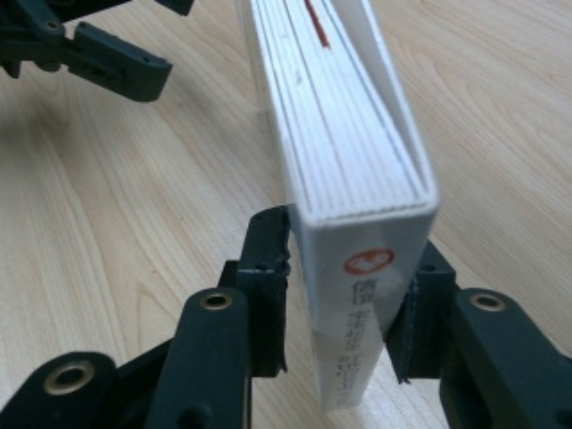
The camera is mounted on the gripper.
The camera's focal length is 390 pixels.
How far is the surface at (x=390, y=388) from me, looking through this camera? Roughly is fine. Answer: ~6 in
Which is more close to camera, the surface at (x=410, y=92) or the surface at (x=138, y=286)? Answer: the surface at (x=138, y=286)
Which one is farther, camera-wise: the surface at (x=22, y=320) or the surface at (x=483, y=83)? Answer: the surface at (x=483, y=83)
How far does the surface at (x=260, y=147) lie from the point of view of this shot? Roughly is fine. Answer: ~9 in
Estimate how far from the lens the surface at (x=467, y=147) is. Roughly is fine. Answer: ~9 in
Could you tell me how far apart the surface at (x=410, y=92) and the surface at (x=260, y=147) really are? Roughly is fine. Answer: ~4 in
